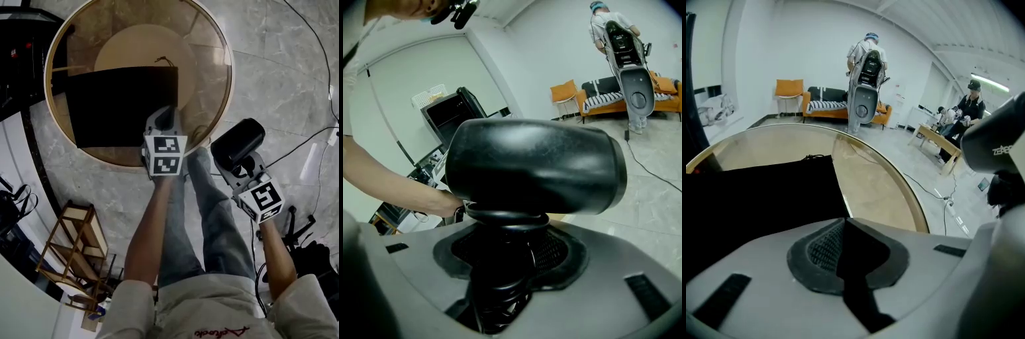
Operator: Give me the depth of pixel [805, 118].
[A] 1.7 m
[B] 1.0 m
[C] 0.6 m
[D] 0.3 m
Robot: A
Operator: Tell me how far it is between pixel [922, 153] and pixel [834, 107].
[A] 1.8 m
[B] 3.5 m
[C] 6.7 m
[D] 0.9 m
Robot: A
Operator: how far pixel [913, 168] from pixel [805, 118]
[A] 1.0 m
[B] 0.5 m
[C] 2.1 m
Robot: C
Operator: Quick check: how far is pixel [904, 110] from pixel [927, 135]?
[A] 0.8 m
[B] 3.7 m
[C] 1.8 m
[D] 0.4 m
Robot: C
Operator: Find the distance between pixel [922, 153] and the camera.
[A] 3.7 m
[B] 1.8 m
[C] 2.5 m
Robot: B
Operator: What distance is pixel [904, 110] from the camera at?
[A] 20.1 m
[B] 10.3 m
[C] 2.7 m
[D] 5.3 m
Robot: C
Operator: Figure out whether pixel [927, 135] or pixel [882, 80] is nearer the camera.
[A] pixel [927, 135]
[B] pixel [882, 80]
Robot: B
